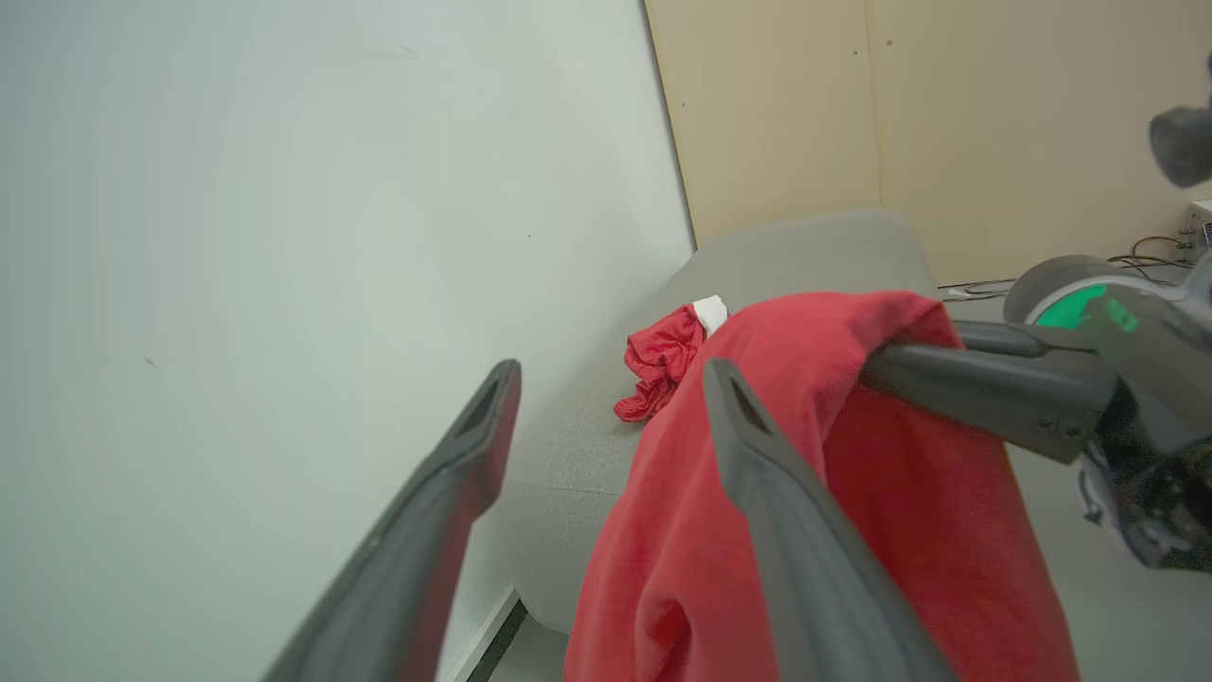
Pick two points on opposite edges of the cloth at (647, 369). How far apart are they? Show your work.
True span ≈ 15.7 cm
Edges: (617, 415), (695, 301)
Apparent span = √((695 − 617)² + (415 − 301)²) = 138 px
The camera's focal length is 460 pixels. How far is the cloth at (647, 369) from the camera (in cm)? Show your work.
Depth = focal length × true span ÷ apparent span = 460 × 15.7 ÷ 138 = 52.3 cm
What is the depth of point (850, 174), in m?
1.07
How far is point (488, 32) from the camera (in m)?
0.75
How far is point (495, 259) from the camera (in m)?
0.75
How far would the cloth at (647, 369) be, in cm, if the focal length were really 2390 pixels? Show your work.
Depth = focal length × true span ÷ apparent span = 2390 × 15.7 ÷ 138 = 271.9 cm
